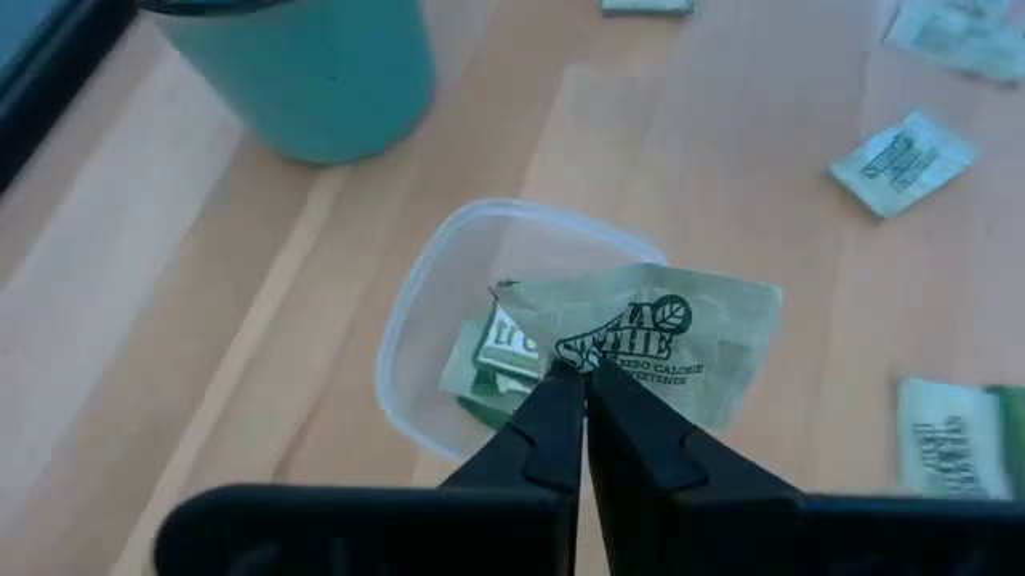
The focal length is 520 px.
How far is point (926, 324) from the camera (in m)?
0.20
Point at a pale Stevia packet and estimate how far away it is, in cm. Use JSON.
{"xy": [916, 154], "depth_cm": 22.9}
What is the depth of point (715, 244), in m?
0.22
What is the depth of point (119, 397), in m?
0.21
